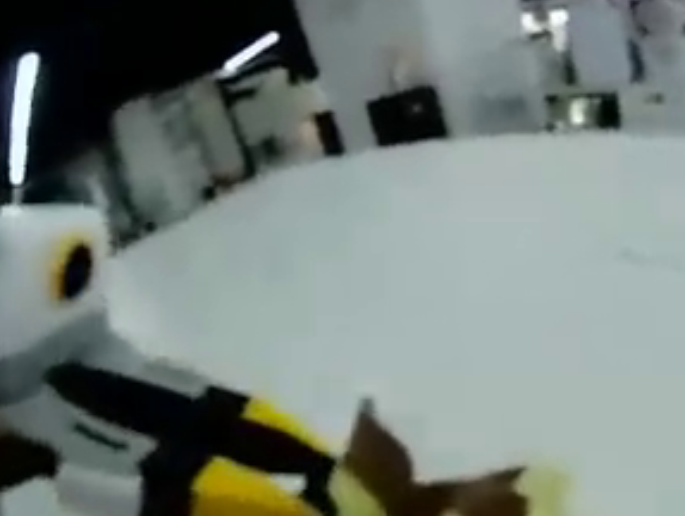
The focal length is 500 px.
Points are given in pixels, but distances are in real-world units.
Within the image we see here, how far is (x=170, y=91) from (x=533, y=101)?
13.416ft

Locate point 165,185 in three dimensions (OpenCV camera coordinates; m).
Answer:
(-2.008, -0.936, 5.523)

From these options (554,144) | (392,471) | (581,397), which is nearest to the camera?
(392,471)

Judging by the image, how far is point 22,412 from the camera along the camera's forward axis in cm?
16.6

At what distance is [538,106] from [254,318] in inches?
116.71

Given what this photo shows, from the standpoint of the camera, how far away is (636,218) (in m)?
0.478

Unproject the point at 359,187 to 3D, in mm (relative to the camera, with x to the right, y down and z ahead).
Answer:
(31, -147, 1037)

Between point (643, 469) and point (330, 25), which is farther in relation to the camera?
point (330, 25)

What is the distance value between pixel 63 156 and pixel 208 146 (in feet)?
5.544

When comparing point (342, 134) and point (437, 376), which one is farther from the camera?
point (342, 134)

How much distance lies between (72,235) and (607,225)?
1.579 ft

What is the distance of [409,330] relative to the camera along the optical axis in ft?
1.285

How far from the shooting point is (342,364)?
1.238 ft

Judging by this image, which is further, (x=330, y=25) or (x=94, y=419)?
(x=330, y=25)

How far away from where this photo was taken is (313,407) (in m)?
0.335

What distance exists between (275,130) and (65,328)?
562.4 centimetres

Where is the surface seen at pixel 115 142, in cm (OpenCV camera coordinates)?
(-253.2, -146.5, 520.7)

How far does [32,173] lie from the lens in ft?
15.543

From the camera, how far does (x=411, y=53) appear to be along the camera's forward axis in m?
2.664

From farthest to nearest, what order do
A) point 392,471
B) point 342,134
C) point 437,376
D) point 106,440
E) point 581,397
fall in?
point 342,134 > point 437,376 > point 581,397 > point 106,440 > point 392,471

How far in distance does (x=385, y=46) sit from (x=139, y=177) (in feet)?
11.891

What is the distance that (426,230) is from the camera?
24.45 inches

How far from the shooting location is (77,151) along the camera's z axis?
4.989 meters
